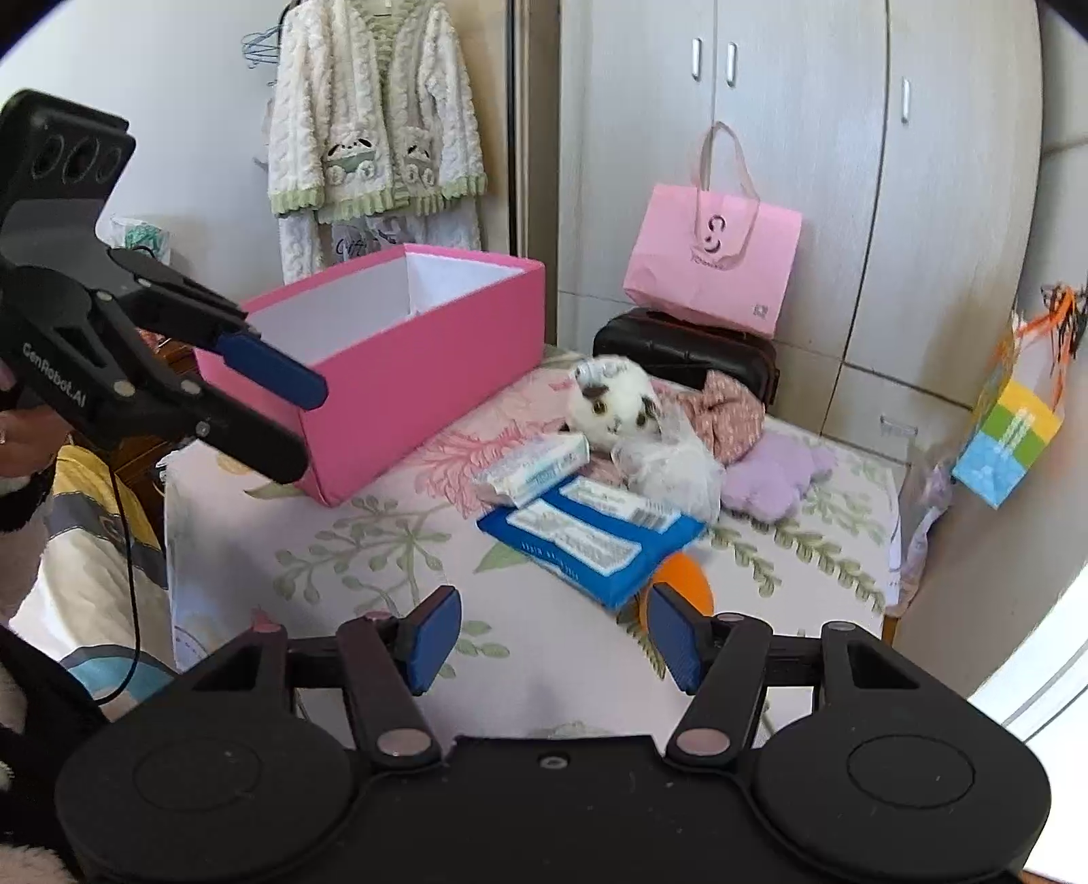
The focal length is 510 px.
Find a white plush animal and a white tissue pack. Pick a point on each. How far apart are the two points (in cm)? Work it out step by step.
White plush animal: pixel (615, 402), depth ≈ 36.5 cm
White tissue pack: pixel (536, 466), depth ≈ 34.1 cm
Offset across the image ≈ 7.4 cm
Depth offset = 36.5 - 34.1 = 2.4 cm
Distance = sqrt(offset across the image^2 + depth offset^2) = sqrt(7.4^2 + 2.4^2) = 7.8 cm
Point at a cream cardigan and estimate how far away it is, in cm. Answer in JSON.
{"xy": [374, 115], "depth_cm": 88.0}
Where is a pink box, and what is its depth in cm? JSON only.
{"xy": [407, 367], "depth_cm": 36.0}
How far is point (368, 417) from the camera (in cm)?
34.5
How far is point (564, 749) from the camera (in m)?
0.056
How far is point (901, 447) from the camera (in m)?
0.969
